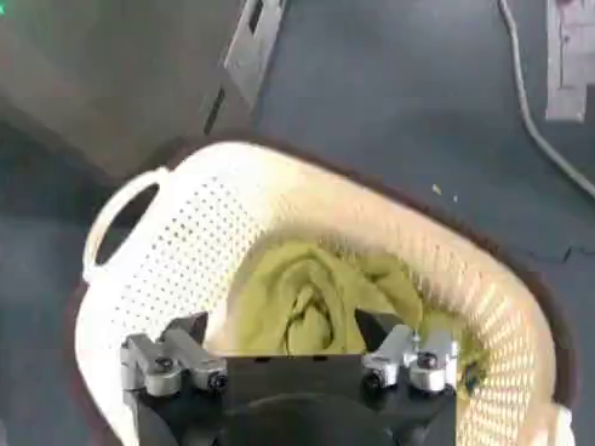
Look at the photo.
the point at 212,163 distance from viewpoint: 19.7 in
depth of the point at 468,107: 25.8 in
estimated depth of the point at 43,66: 15.7 in
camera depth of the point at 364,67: 29.7 in
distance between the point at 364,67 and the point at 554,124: 12.7 in
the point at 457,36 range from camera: 28.2 in
